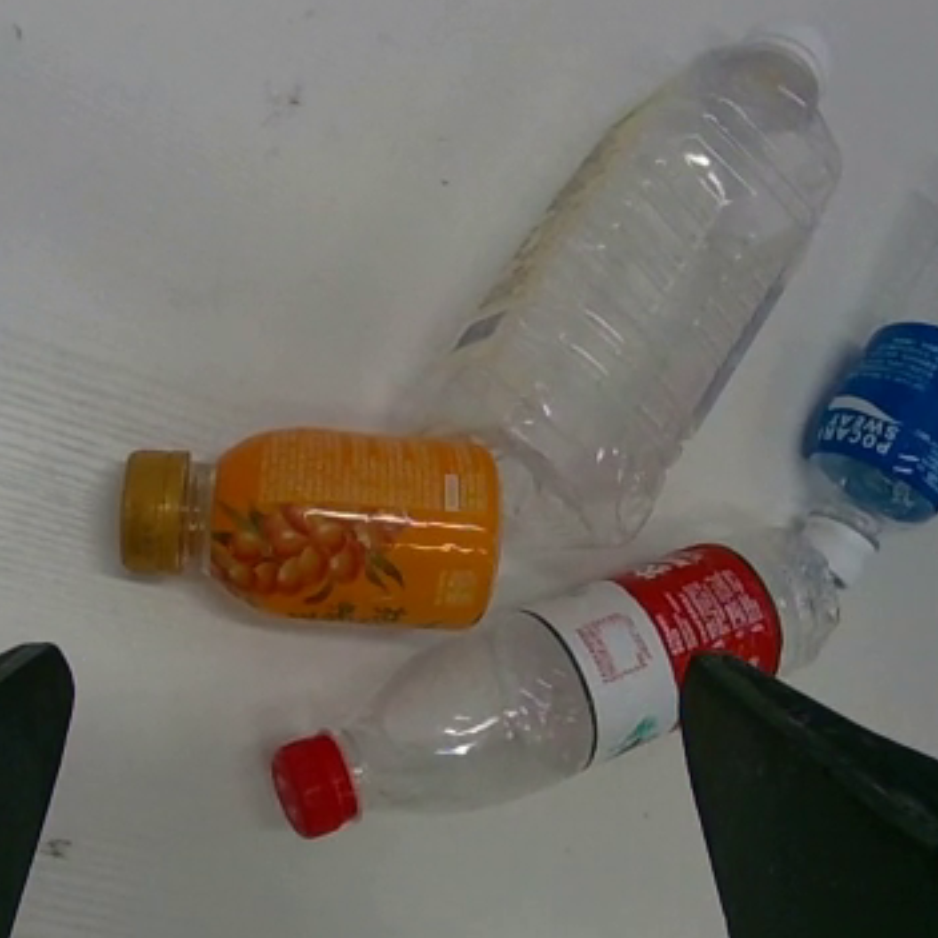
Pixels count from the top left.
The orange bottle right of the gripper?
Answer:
No
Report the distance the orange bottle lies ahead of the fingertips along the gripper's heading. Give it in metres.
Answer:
0.122 m or so.
